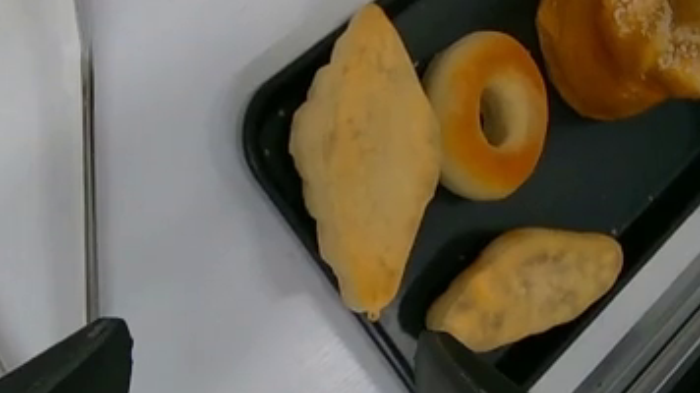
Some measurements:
Input: If the triangular yellow bread at <366, 128> rolls and bumps the donut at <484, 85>, does the donut get pushed left or right as the camera sees it?
Output: Right.
Input: A vertical partition drawn in the image halfway between the donut and the triangular yellow bread at <366, 128> splits the picture in two. Which part holds the donut: left or right?
Output: Right.
Input: Does the part of the tray at <634, 177> fall inside the left half of the frame?
Output: No.
